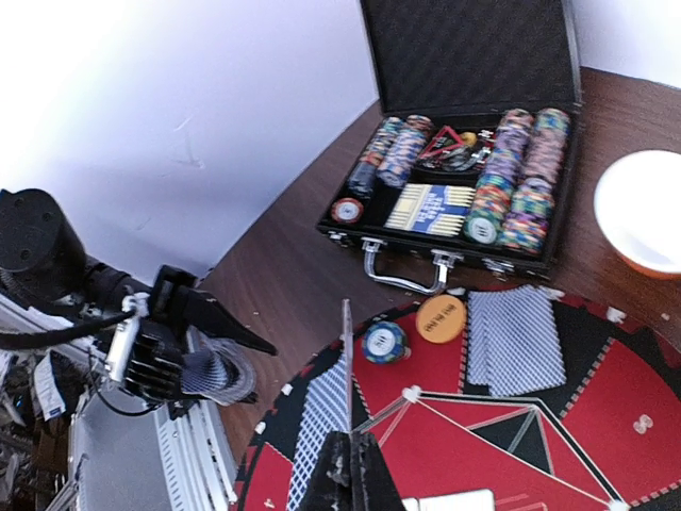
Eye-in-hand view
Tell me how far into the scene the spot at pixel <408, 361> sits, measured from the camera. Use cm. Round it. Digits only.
33
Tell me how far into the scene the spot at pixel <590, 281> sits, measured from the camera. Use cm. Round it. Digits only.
26
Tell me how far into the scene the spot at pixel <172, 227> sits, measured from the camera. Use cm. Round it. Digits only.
65
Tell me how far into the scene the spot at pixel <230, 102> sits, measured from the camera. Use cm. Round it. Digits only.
60
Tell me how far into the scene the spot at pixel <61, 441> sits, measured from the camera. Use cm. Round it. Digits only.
68
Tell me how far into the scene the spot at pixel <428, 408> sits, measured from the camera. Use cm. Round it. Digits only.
29
